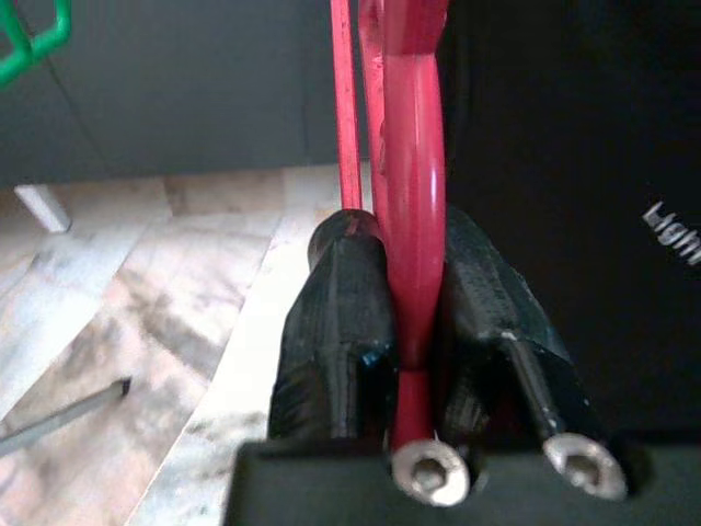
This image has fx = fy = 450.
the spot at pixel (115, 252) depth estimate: 102.8 centimetres
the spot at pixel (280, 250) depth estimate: 101.9 centimetres
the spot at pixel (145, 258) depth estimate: 101.4 centimetres
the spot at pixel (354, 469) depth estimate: 5.3 centimetres
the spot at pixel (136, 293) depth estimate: 95.1 centimetres
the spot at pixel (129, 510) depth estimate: 68.0 centimetres
